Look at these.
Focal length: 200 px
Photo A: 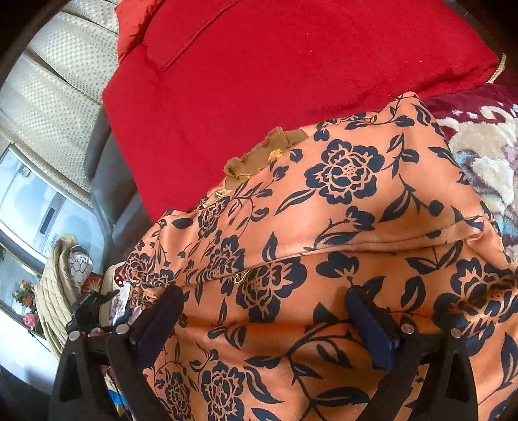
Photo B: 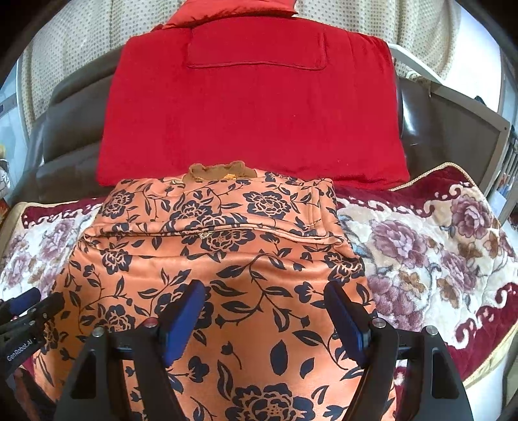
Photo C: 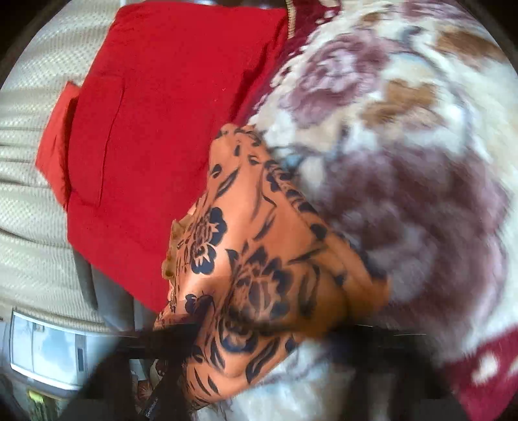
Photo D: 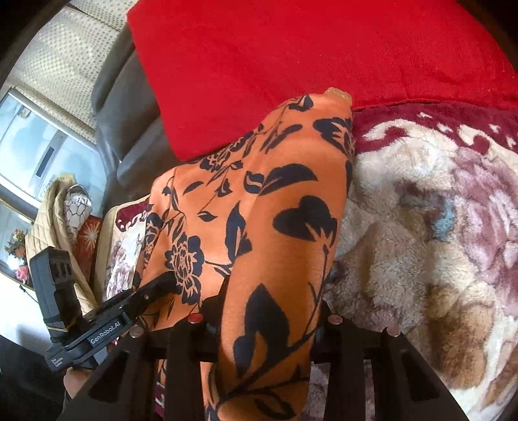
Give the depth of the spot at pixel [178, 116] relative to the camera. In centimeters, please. About 30.0 cm.
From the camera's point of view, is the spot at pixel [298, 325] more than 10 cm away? No.
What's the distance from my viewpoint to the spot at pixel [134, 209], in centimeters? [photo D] About 54.2 cm.
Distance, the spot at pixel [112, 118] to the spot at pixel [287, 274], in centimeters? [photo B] About 55.6 cm.
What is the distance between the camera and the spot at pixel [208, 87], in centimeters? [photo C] About 27.6 cm.
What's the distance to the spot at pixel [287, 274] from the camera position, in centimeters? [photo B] About 20.8 cm.
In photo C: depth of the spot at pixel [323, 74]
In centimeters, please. About 14.8 cm.
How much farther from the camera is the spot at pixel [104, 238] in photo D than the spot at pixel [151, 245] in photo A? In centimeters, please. 33.5 cm.
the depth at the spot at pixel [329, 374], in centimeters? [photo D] About 10.7 cm.
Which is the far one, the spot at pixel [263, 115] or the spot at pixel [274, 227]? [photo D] The spot at pixel [263, 115].
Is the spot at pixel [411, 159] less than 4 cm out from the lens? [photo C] No.
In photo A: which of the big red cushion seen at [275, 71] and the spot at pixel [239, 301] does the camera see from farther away The big red cushion seen at [275, 71].
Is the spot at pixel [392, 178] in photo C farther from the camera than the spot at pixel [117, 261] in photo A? No.
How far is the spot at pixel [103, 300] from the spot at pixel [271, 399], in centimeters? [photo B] About 23.2 cm.
